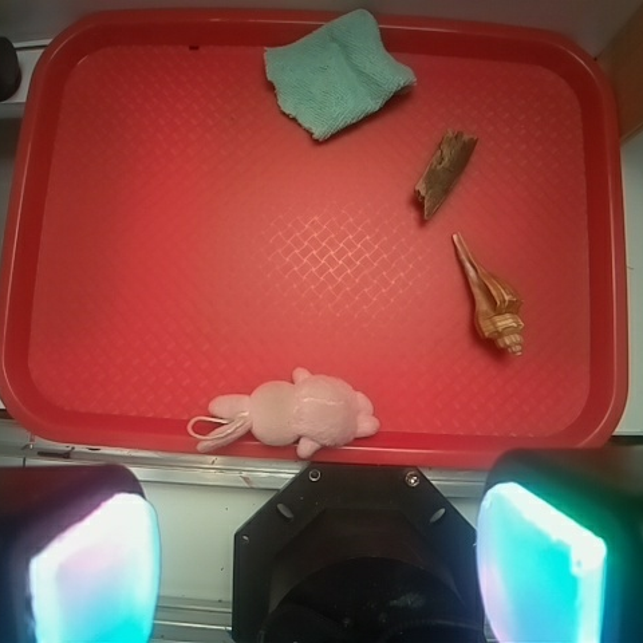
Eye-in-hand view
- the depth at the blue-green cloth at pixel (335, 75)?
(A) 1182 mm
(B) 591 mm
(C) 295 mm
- C
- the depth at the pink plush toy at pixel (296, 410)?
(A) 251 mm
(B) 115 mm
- A
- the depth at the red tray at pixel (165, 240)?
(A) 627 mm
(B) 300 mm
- B
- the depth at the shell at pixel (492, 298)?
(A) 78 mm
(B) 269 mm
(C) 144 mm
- B
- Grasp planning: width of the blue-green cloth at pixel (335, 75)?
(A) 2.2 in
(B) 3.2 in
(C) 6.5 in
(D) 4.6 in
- B
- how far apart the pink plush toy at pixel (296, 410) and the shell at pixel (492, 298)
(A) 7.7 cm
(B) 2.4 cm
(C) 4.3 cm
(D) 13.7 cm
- D
